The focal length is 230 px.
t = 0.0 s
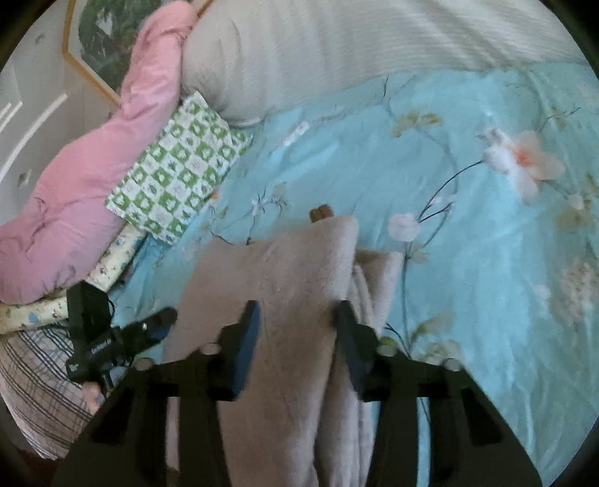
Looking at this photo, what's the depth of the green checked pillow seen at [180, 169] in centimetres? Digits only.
46.5
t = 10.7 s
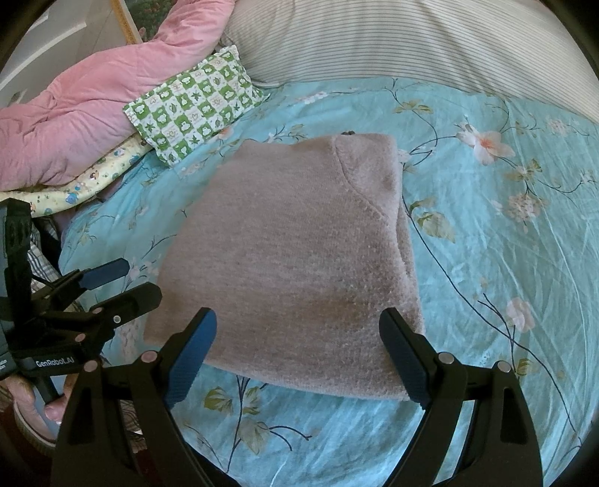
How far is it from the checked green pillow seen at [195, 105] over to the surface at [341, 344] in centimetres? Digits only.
59.2
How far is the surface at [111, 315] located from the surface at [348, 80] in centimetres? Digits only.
63.6
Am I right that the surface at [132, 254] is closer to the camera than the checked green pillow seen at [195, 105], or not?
Yep.
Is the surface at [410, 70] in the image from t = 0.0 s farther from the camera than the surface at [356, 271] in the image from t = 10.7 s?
Yep.
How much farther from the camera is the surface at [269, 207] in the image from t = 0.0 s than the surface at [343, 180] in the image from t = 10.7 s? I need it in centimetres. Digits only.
15.4
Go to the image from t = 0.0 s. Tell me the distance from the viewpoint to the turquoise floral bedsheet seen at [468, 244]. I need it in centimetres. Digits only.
15.5
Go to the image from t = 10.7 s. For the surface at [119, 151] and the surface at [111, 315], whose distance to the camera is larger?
surface at [119, 151]
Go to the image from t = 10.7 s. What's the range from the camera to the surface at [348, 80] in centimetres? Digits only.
46.3
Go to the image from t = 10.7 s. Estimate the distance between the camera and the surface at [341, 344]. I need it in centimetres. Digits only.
12.8
